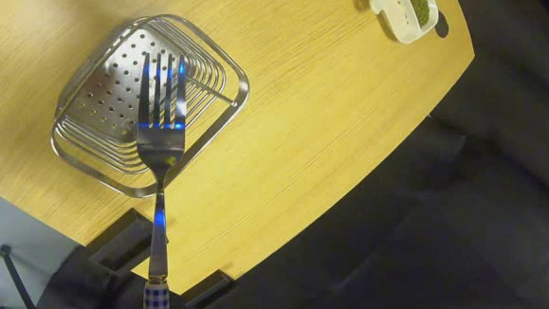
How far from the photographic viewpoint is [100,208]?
26.8 cm

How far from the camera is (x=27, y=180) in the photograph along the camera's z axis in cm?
21.2

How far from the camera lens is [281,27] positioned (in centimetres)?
29.0

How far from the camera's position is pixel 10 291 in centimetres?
69.8

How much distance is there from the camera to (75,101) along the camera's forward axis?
0.21 m

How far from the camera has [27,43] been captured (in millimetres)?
171

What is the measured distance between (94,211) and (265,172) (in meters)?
0.20

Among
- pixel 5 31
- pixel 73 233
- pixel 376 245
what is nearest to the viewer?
pixel 5 31

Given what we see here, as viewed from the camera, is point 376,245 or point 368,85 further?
point 376,245

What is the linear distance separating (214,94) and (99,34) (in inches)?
4.69

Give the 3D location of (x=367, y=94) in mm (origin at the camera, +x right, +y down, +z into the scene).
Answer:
(127, -92, 395)

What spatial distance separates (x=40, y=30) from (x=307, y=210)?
1.318 feet

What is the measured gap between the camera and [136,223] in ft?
0.92

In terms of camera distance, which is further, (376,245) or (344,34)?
(376,245)

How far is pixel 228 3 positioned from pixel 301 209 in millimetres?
310

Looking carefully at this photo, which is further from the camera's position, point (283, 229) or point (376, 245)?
point (376, 245)

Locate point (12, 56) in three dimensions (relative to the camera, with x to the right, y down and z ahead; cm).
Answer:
(-18.5, -10.2, 16.8)

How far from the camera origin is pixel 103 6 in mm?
194

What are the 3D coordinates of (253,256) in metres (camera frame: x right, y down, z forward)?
(-0.025, 0.167, 0.429)

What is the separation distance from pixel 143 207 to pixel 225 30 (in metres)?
0.22

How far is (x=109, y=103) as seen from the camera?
23.2 cm

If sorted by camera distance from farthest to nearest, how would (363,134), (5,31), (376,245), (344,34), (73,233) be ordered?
(376,245)
(363,134)
(344,34)
(73,233)
(5,31)

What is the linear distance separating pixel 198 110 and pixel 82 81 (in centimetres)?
11.2
